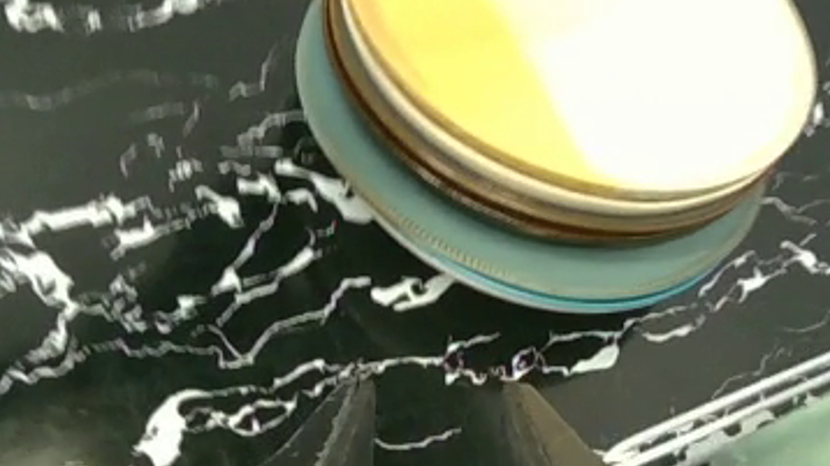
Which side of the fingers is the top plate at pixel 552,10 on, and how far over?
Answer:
4.8 cm right, approximately.
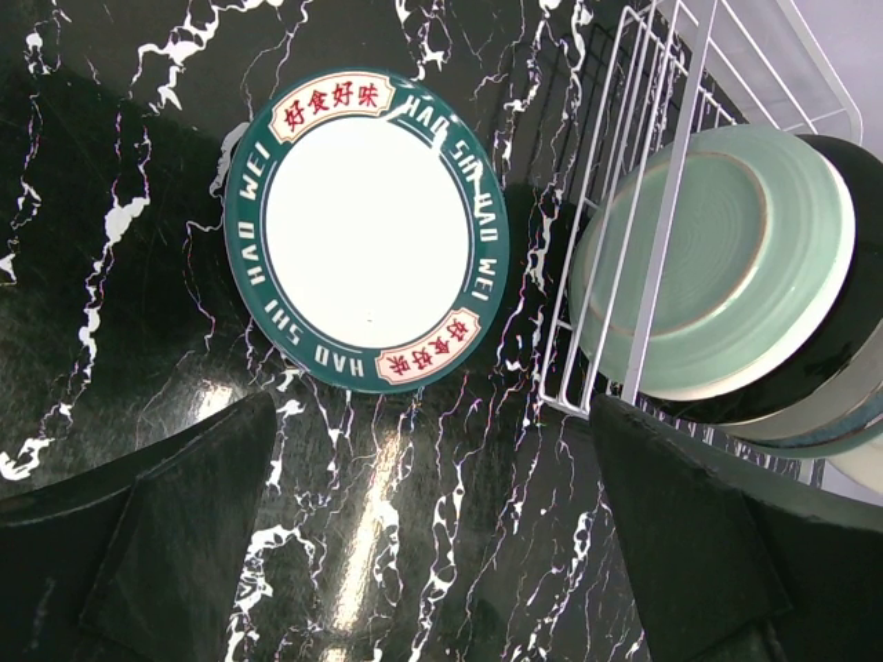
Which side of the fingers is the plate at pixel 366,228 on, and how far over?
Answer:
4.9 cm left, approximately.
